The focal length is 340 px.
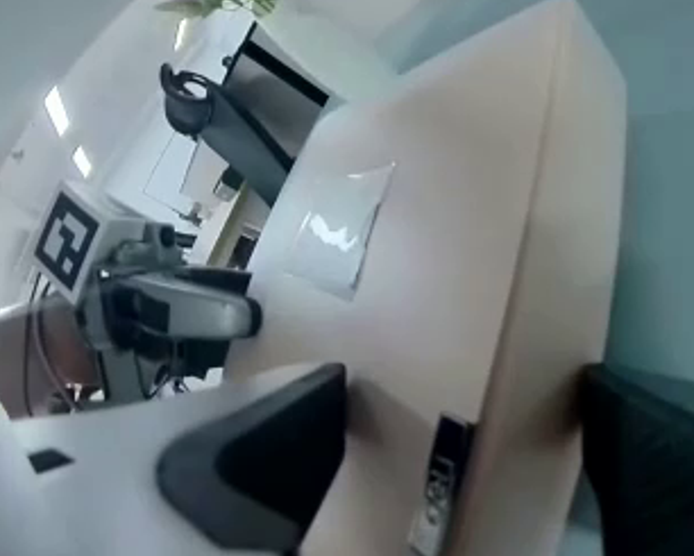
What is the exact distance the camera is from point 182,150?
566.5cm

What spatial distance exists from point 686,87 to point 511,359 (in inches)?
6.44

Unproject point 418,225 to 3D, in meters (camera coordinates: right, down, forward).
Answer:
(0.021, -0.016, 0.102)

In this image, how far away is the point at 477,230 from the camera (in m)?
0.08

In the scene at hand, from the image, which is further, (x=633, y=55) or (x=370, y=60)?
(x=370, y=60)

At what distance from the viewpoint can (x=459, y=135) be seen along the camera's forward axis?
3.76 inches

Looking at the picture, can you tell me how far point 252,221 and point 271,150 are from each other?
1.795ft

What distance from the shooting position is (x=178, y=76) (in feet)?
2.75

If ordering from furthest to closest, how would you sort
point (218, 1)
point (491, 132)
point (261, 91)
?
point (261, 91) > point (218, 1) > point (491, 132)

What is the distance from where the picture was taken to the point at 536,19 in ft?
0.26

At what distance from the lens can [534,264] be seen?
0.233 feet

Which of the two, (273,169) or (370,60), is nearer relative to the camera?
(370,60)

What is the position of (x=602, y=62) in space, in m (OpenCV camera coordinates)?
(0.083, -0.071, 0.077)

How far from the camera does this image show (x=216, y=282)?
0.29 meters

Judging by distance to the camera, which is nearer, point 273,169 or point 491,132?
point 491,132

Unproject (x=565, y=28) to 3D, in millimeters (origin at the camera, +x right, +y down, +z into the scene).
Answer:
(65, -77, 72)

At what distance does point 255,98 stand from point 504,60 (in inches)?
40.70

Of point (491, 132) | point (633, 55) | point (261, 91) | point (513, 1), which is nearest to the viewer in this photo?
point (491, 132)

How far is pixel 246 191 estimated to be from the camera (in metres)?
1.35

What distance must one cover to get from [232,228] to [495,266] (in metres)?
1.33

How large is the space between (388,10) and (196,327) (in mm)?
660

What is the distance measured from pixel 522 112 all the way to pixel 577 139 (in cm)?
1.8

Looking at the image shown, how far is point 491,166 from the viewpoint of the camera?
3.32 inches
